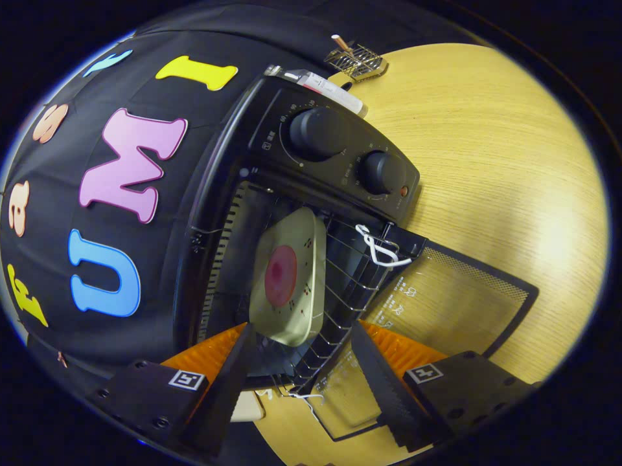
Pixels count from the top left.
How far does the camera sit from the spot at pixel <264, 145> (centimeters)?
~10.4 cm.
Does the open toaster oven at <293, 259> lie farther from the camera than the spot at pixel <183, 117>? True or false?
False.
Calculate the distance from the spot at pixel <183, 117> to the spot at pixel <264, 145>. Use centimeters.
~63.0 cm.
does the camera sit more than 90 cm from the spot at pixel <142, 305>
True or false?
False.
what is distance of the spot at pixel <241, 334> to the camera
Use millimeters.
~121 mm.
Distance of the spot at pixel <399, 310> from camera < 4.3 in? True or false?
False.
